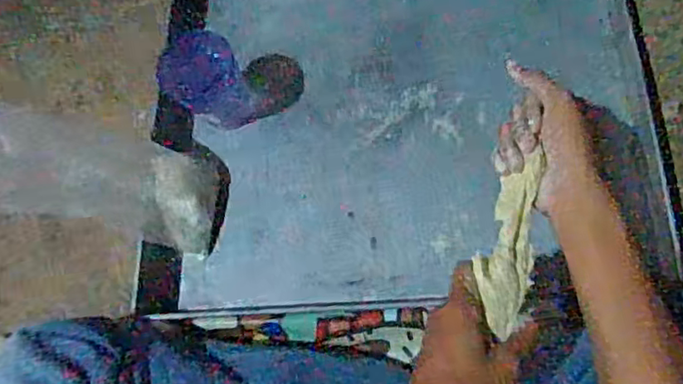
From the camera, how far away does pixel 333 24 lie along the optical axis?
69.1 cm

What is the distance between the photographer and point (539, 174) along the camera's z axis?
0.438 meters

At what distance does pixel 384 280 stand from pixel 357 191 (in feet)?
0.332

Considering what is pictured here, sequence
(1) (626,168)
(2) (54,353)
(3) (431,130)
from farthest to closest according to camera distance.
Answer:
1. (3) (431,130)
2. (1) (626,168)
3. (2) (54,353)

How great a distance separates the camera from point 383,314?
22.74 inches

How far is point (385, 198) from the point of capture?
644 millimetres

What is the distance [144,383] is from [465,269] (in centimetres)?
27.5

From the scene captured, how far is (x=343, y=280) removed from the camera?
62.4 cm

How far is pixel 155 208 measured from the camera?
24.87 inches

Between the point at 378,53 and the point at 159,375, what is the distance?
1.282ft

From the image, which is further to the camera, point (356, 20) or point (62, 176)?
point (356, 20)

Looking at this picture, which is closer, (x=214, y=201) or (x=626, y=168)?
(x=626, y=168)

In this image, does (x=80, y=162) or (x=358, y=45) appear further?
(x=358, y=45)

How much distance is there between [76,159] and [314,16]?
292mm

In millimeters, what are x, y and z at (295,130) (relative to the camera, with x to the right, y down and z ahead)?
(-50, -70, 679)

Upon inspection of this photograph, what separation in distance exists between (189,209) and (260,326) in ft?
0.472

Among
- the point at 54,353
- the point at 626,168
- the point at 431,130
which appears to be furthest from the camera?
the point at 431,130

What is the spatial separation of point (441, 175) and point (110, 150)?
330mm

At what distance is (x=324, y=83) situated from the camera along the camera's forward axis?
2.261 feet

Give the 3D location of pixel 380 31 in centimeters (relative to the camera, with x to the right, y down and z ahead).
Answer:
(4.6, -18.7, 68.2)

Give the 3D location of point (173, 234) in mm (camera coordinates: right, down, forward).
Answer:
(-167, 40, 636)

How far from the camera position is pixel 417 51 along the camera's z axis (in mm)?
669

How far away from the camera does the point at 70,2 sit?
0.603 m
